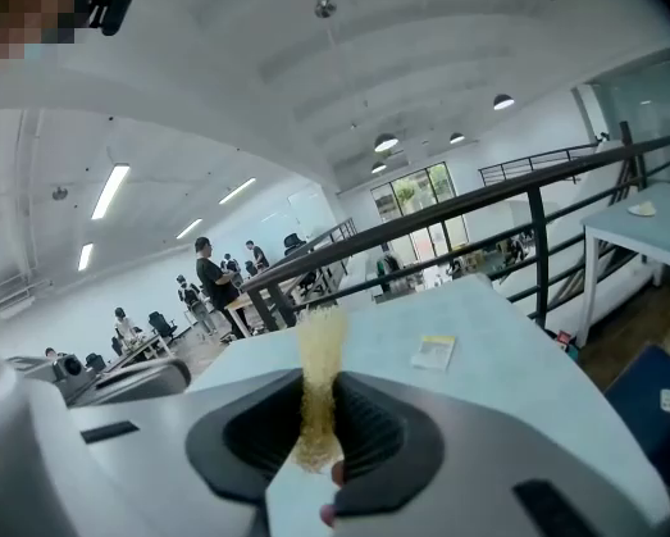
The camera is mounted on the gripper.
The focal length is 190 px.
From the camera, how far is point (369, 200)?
roughly 589.2 cm

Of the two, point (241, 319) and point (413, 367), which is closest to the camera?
point (413, 367)

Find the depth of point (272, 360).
roughly 65.3 cm

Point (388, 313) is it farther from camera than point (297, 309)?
no

